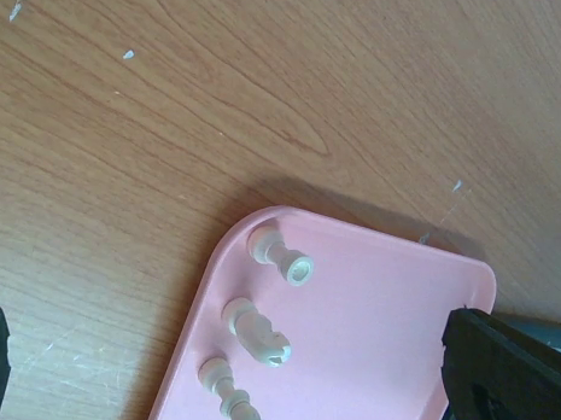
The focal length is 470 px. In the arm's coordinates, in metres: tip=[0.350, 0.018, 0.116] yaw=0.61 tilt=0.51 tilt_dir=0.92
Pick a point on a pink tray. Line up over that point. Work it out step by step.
Pink tray: pixel (360, 389)
Going straight down, the gripper lands at: (102, 191)
Error right in the image ≈ 0.147 m
Error up in the image ≈ -0.153 m
Image right, in the arm's axes = (cos(yaw), sin(yaw)) = (cos(0.61), sin(0.61)) = (0.820, 0.573)
Image up, in the arm's axes = (-sin(yaw), cos(yaw)) = (-0.573, 0.820)
Move = error right × image right + error up × image up = 0.147 × (0.820, 0.573) + (-0.153) × (-0.573, 0.820) = (0.208, -0.041) m
Target = tip + move = (0.350, 0.018) + (0.208, -0.041) = (0.558, -0.023) m
Length of the move = √(0.208² + (-0.041)²) = 0.212 m
Lined up before the move (within 0.02 m)? 0.212 ≥ 0.02, so no
